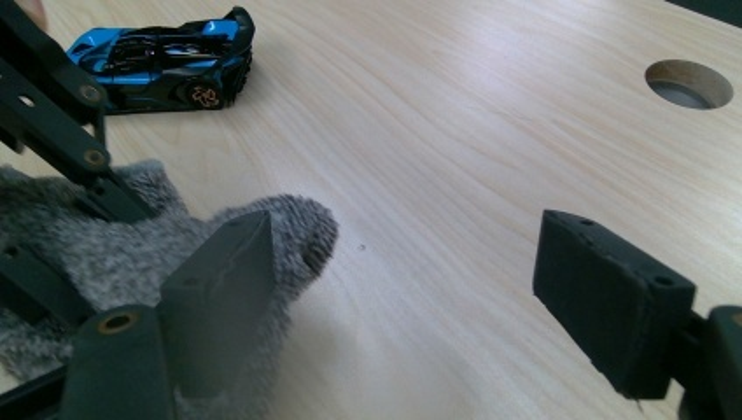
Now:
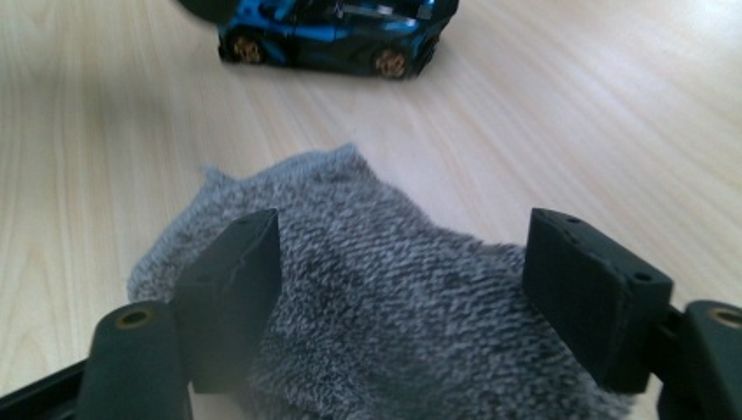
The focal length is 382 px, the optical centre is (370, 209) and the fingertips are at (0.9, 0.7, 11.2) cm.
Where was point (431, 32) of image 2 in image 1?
[231, 65]
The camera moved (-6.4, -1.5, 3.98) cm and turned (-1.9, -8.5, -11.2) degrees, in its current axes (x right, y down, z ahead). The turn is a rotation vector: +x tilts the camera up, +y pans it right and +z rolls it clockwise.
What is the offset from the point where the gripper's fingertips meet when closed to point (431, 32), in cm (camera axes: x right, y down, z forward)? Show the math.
Match in image 1: (231, 65)
Lens distortion: small
With the camera's turn undone = (231, 65) rotated by (1.9, 8.5, 11.2) degrees = (321, 37)
Shift in x = 321 - 431 = -110 px
Pixels from centre = 321 - 370 = -49 px
Depth = (focal length × move right - pixels from centre × move ahead) / shift = (382 × (-6.4) - (-49) × 3.98) / (-110) = (-2444.8 - (-195.02)) / (-110) = -2249.78 / (-110) = 20.5 cm
Right of the camera = (x - centre x) × depth / focal length = (431 - 370) × 20.5 / 382 = 3.3 cm
Down from the camera = (y - centre y) × depth / focal length = (32 - 209) × 20.5 / 382 = -9.5 cm
From the fingertips = (right, down, depth) - fingertips = (3.3, -9.5, 20.5) - (0.9, 0.7, 11.2) = (2.4, -10.2, 9.3) cm
Is that point where the fingertips would close? no
